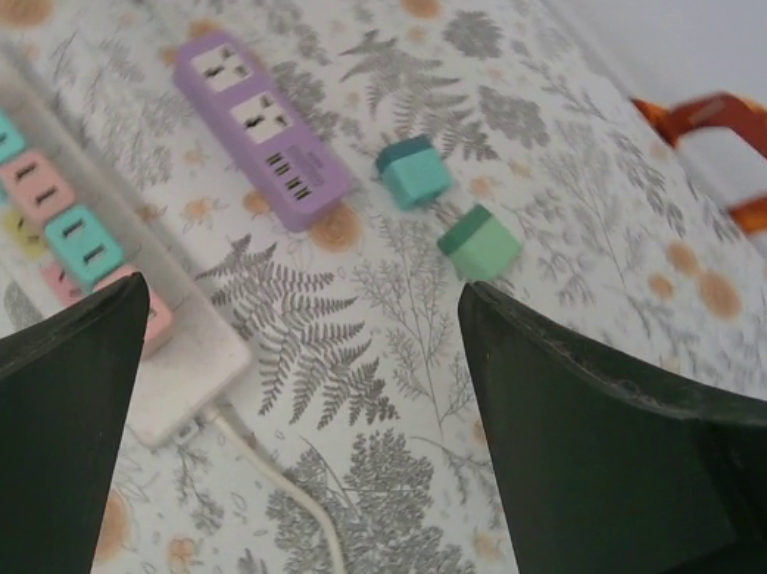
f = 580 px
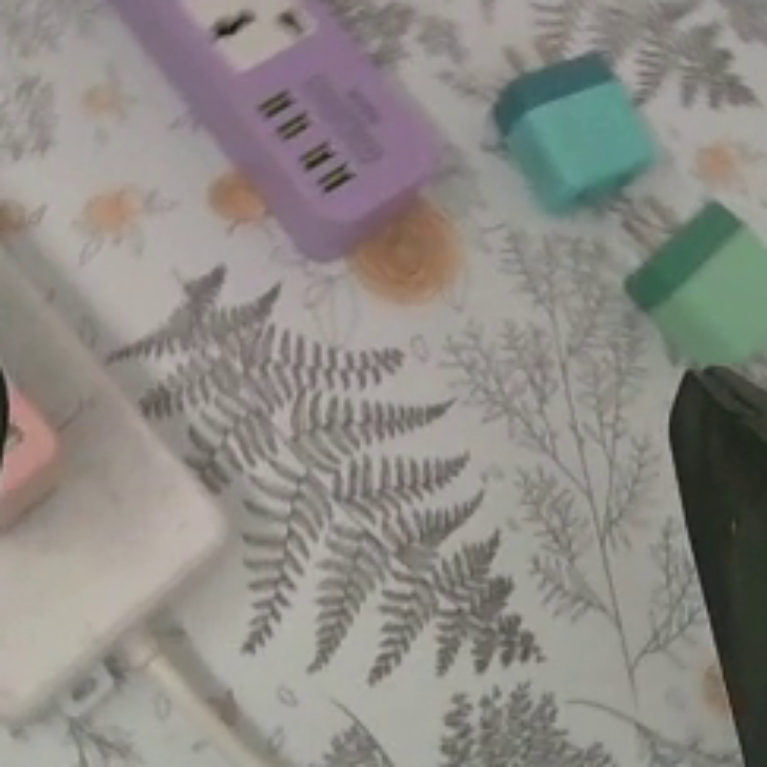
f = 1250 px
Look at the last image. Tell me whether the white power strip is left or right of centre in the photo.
left
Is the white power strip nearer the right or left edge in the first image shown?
left
